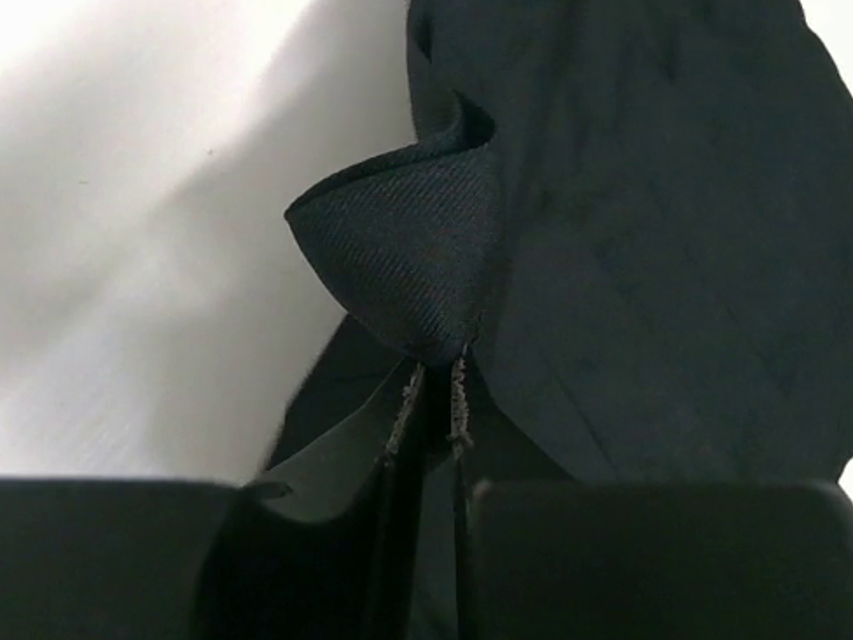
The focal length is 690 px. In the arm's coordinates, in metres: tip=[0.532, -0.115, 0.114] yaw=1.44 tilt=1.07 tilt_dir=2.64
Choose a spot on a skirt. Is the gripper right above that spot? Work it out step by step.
Skirt: pixel (694, 205)
Spot straight below the gripper: (291, 347)
Gap right in the picture ≈ 0.201 m
Gap up in the picture ≈ 0.068 m
Picture right, in the arm's axes = (cos(yaw), sin(yaw)) = (cos(1.44), sin(1.44)) = (0.130, 0.991)
Picture up, in the arm's axes = (-sin(yaw), cos(yaw)) = (-0.991, 0.130)
Move = gap right × picture right + gap up × picture up = 0.201 × (0.130, 0.991) + 0.068 × (-0.991, 0.130) = (-0.041, 0.208) m
Target = tip + move = (0.532, -0.115) + (-0.041, 0.208) = (0.491, 0.093) m
Length of the move = √((-0.041)² + 0.208²) = 0.212 m
Lined up (within 0.02 m)? 0.212 ≥ 0.02, so no
